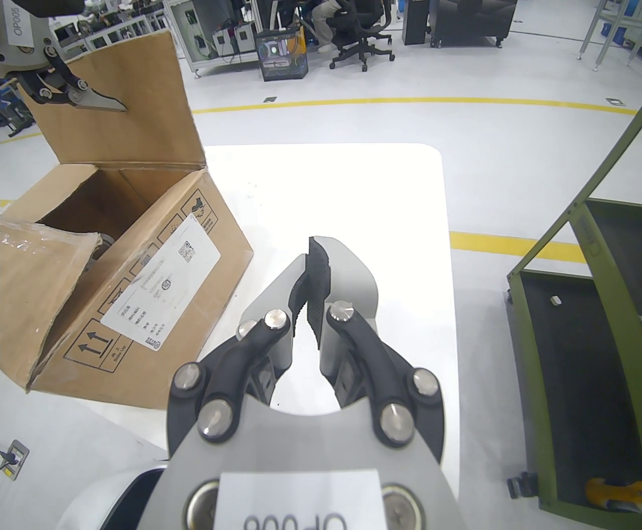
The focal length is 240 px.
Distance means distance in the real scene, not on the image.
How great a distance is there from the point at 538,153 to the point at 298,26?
241.6 cm

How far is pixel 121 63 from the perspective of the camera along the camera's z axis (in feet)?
0.702

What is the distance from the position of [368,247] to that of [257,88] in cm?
285.4

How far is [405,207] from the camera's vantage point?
39.7 centimetres

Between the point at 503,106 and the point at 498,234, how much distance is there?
1.336 metres

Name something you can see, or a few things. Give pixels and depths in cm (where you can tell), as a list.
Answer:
- box (130, 280): 20.5 cm
- green metal cart (576, 351)

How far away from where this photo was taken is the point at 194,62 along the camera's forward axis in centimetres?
297.3

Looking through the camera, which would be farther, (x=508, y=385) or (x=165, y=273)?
(x=508, y=385)

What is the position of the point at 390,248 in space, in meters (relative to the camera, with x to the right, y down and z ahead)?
(0.115, -0.012, 0.355)

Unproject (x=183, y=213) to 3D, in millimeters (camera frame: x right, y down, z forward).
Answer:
(-130, -44, 244)

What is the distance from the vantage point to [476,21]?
7.455 ft

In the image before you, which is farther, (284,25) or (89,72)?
(284,25)

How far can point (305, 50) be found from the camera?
2.391 meters

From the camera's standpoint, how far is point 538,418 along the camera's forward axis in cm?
55.6

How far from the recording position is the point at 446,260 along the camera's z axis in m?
0.327

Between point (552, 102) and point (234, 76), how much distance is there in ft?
10.532

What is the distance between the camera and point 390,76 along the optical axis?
2226 mm

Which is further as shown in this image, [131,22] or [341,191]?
[131,22]
